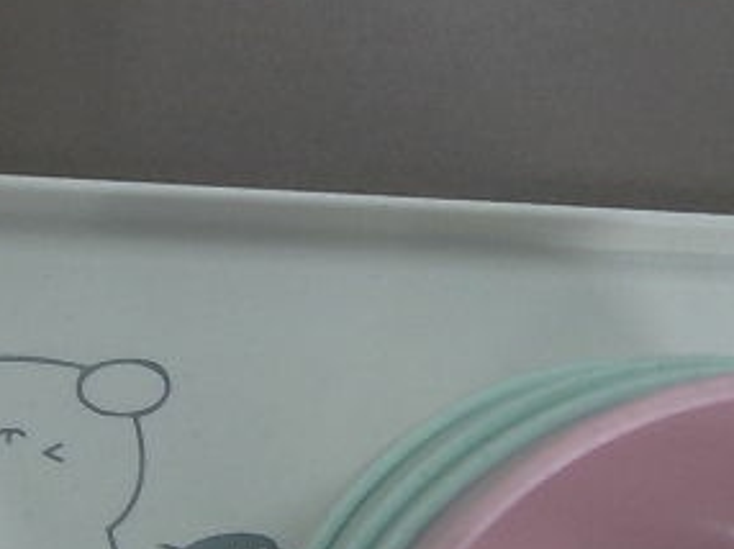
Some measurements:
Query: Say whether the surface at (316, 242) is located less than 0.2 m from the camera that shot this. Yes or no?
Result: No.
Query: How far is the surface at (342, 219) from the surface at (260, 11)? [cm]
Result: 5.0 cm.
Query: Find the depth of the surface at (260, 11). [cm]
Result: 26.1 cm.
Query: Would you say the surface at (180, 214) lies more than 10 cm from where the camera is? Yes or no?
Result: Yes.
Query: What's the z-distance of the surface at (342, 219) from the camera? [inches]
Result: 10.1 in.
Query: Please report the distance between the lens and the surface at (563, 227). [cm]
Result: 26.7 cm.
